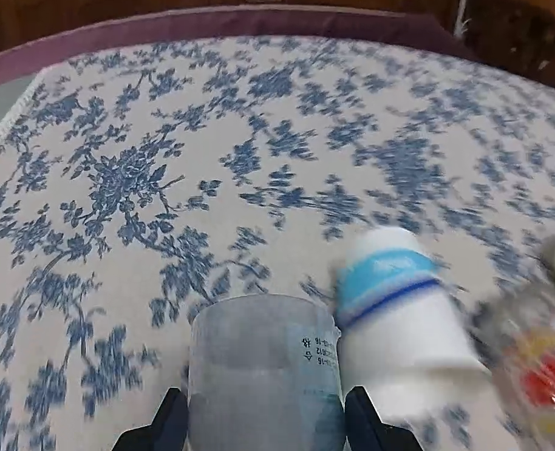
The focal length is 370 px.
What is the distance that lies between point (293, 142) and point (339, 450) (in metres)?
0.261

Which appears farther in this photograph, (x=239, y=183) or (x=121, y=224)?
(x=239, y=183)

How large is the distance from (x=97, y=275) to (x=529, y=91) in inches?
25.63

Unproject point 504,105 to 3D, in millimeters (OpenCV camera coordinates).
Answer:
(305, -180, 427)

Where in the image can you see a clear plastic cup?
(266, 424)

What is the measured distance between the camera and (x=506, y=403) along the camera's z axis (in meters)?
0.178

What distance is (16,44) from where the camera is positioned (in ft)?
3.000

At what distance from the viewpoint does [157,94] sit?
37.2 centimetres

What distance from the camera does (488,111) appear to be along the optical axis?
1.325 feet

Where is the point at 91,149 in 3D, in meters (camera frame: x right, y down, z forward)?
(-0.167, -0.076, 0.308)

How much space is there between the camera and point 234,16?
87.3cm

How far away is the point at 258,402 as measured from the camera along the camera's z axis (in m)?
0.098

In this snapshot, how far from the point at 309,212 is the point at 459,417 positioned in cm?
16.8

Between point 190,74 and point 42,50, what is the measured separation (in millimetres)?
769

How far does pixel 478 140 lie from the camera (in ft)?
1.164

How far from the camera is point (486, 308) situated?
0.727 feet

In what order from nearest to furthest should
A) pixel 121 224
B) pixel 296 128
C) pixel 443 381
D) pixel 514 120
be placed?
pixel 443 381
pixel 121 224
pixel 296 128
pixel 514 120

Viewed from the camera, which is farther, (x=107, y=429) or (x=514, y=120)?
(x=514, y=120)
